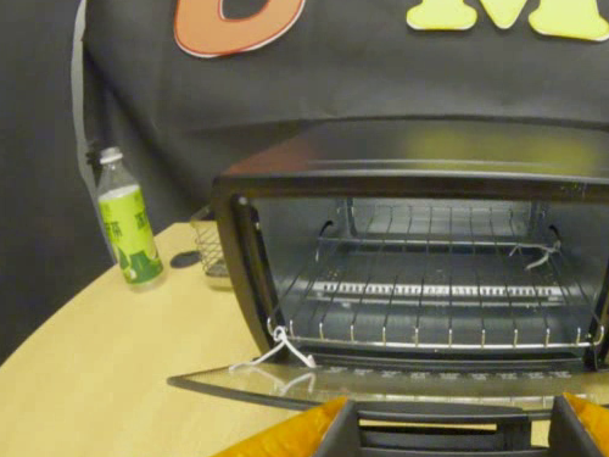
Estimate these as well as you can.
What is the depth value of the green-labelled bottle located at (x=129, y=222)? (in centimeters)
46.1 centimeters

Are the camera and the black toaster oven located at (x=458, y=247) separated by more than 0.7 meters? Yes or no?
no

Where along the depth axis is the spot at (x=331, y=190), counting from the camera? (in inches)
8.6 inches

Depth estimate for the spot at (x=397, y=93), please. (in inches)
22.6 inches

